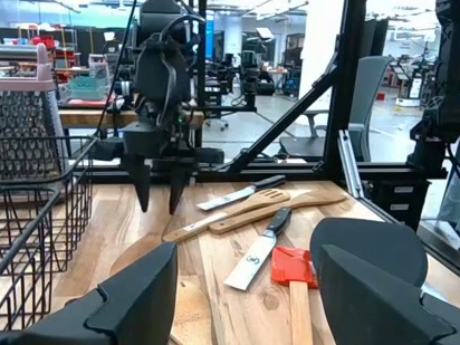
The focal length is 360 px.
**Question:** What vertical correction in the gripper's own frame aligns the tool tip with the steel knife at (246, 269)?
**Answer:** 0.171 m down

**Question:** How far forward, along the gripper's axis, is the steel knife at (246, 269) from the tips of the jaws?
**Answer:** 0.294 m

